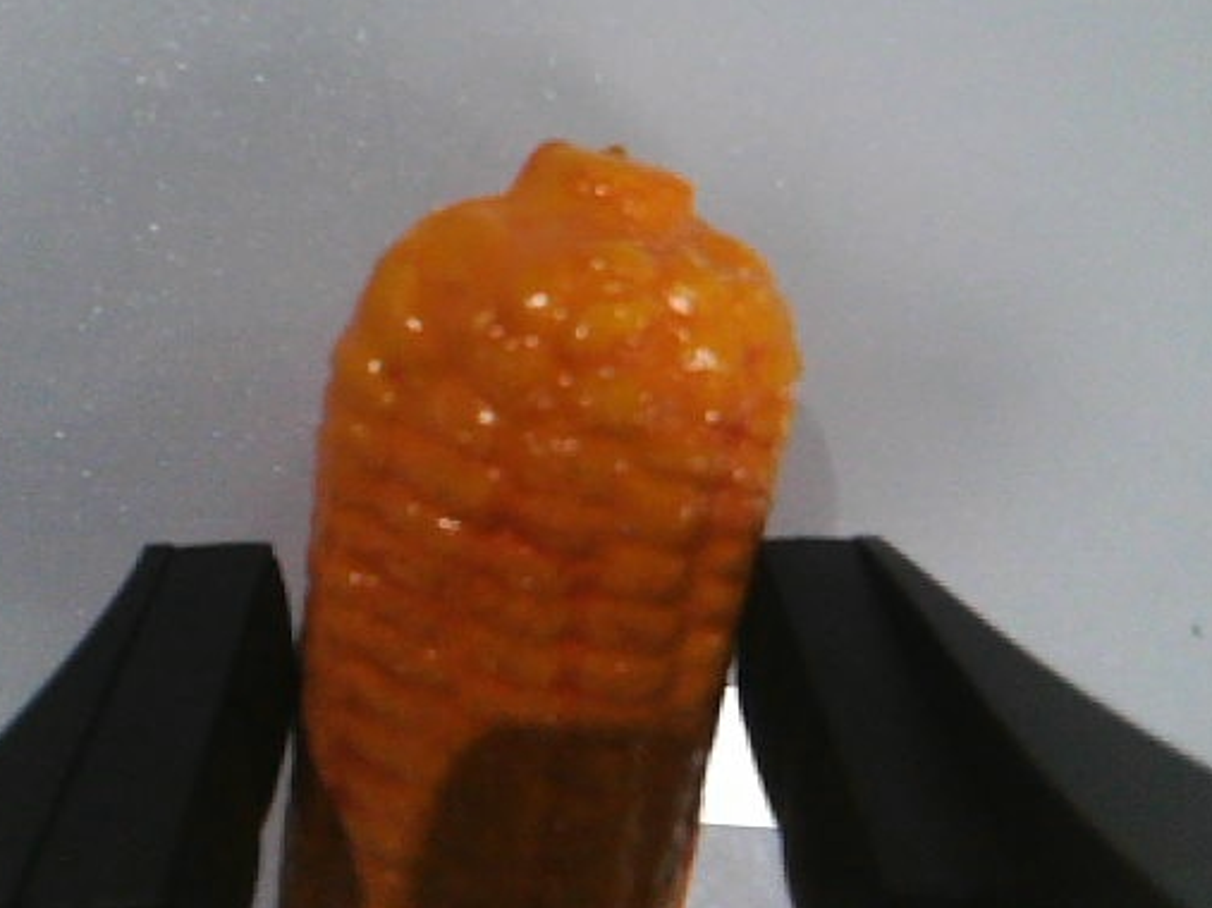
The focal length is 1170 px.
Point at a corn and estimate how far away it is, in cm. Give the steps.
Location: (565, 373)
Endpoints: (316, 520), (752, 558)
Size in the image = sqrt((752 - 316)^2 + (558 - 520)^2) = 438 px
True size ≈ 3.9 cm
Depth = focal length * true size / size in the image = 1170 * 3.9 / 438 = 10.4 cm
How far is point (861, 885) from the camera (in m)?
0.08
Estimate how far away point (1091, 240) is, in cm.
14.4
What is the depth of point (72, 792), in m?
0.08
